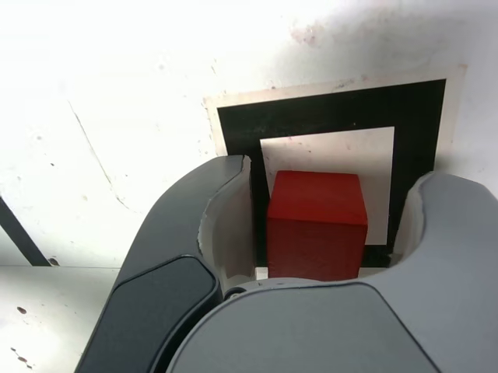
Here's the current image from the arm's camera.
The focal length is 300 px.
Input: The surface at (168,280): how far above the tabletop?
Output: roughly 9.5 cm
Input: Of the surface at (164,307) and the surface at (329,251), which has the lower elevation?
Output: the surface at (329,251)
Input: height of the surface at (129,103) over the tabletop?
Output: roughly 0.0 cm
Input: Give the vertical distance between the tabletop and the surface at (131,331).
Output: roughly 10.8 cm
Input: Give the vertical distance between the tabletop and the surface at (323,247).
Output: roughly 4.1 cm
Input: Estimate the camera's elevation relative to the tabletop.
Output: roughly 13.8 cm
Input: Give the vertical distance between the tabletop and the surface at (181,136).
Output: roughly 0.0 cm
